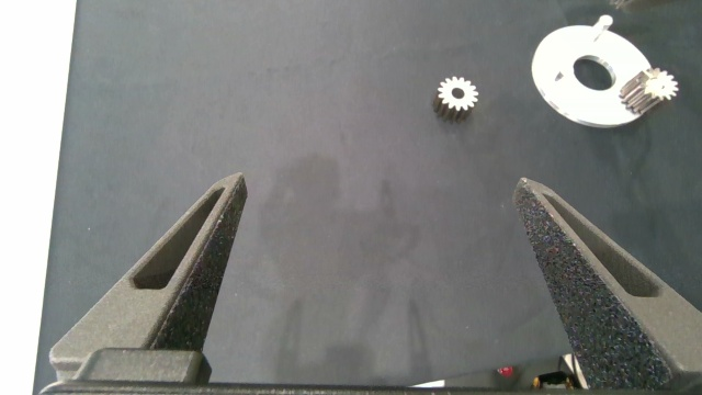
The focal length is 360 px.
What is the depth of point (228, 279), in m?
0.33
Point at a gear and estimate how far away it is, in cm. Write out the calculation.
Position in the image: (456, 94)
Edge pixels: (445, 119), (465, 80)
Span in pixels = sqrt((465 - 445)^2 + (119 - 80)^2) = 44 px
True span: about 4.7 cm
Depth = focal length * true span / span in pixels = 360 * 4.7 / 44 = 38.5 cm
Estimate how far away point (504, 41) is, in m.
0.44
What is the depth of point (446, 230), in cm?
35.5
